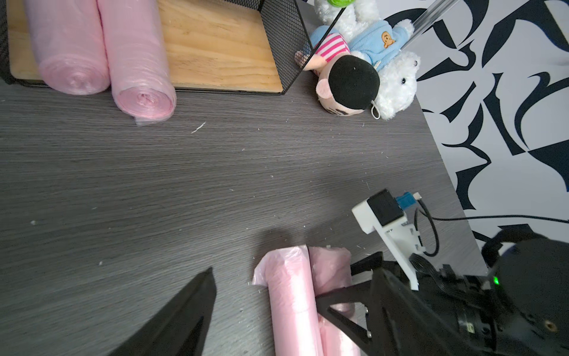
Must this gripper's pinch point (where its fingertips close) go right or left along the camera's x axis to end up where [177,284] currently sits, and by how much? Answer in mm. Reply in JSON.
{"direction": "left", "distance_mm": 111}

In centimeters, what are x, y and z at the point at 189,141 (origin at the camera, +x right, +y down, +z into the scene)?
(-12.3, -3.4, 24.3)

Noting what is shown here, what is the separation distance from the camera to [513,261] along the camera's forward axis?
12.8 centimetres

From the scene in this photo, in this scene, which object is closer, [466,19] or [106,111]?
[106,111]

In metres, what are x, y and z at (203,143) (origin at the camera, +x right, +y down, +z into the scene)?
(-0.109, -0.033, 0.252)

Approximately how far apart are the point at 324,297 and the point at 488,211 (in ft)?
2.087

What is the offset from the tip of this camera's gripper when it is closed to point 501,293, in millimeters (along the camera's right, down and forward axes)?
(140, 26, 36)

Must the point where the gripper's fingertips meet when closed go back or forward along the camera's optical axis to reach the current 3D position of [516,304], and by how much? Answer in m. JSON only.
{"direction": "forward", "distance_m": 0.025}

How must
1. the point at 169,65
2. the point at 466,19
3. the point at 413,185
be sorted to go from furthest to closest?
1. the point at 466,19
2. the point at 413,185
3. the point at 169,65

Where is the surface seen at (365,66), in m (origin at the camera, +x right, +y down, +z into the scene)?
(0.125, -0.163, 0.330)

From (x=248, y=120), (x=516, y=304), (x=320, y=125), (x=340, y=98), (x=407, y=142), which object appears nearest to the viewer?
(x=516, y=304)

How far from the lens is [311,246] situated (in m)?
0.284

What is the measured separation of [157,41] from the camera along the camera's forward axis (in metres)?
0.204

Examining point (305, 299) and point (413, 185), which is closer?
point (305, 299)

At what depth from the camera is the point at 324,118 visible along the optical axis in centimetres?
38.5

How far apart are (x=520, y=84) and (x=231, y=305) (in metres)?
0.782

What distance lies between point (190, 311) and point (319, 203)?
25.2 centimetres

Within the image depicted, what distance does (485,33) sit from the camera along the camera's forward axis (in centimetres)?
53.9

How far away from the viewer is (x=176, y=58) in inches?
9.89

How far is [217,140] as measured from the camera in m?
0.262

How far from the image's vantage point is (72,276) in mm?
163

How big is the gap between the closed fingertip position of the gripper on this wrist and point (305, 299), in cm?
14.5

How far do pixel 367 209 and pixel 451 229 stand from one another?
44.5 cm

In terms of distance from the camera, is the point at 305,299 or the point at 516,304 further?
the point at 305,299

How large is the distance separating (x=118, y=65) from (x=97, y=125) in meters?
0.067

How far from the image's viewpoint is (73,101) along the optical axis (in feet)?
0.653

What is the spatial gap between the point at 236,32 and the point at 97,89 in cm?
20.5
